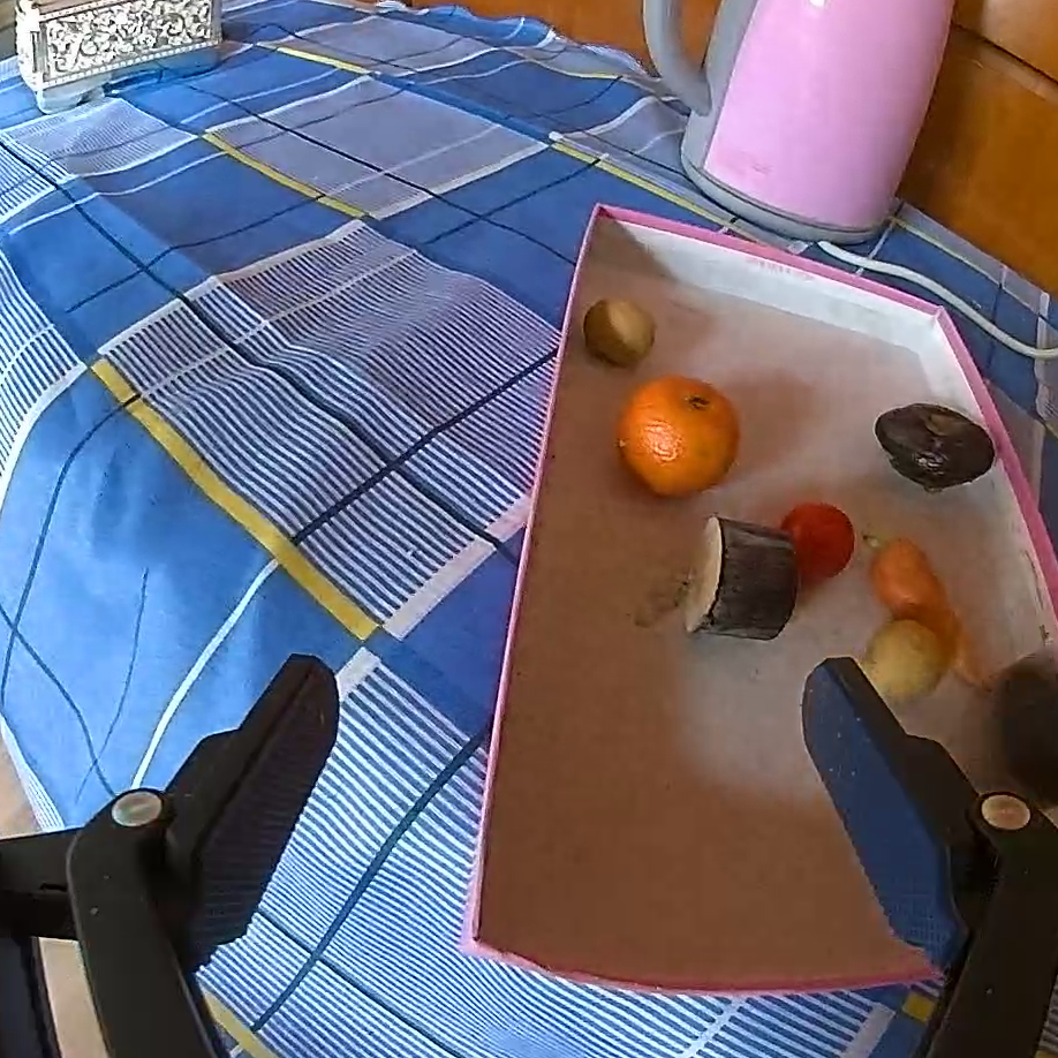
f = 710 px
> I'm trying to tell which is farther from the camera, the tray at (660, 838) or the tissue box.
the tissue box
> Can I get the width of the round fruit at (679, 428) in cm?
3.8 centimetres
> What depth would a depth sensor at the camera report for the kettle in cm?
34.4 centimetres
